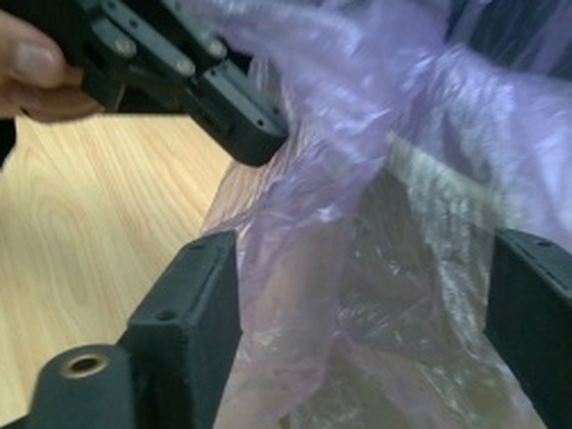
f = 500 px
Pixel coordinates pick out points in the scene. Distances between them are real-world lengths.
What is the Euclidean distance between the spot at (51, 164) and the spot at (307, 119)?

33.4 centimeters.

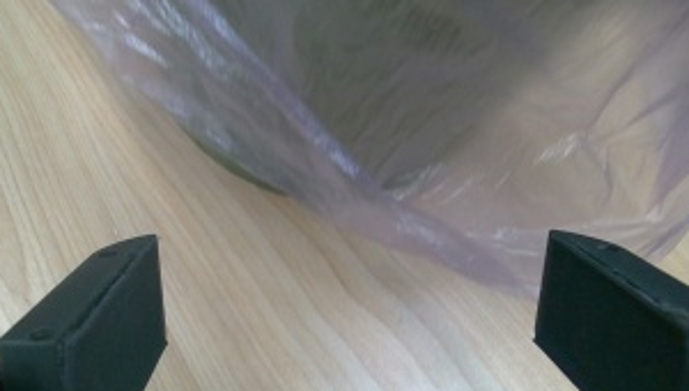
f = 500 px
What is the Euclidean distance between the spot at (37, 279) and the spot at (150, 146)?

7.1 centimeters.

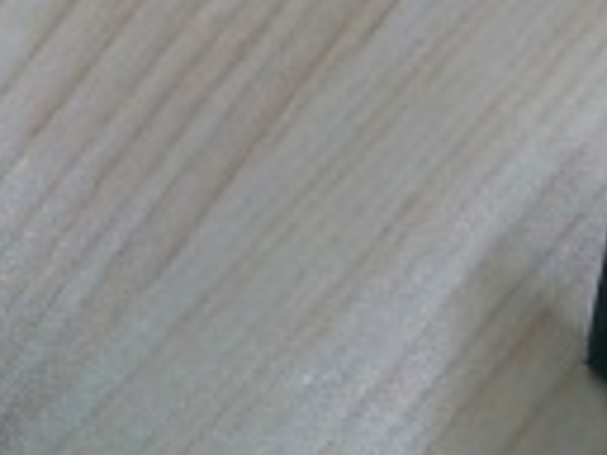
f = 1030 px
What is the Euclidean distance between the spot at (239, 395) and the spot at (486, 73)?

4.7 centimeters.

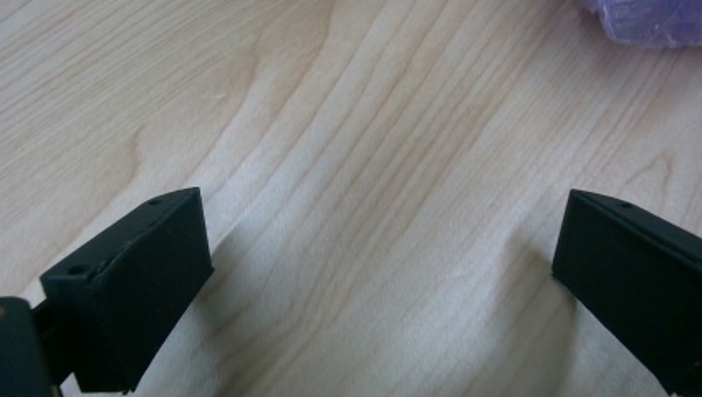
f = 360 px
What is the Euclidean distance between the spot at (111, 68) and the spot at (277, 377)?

11.7 centimeters.

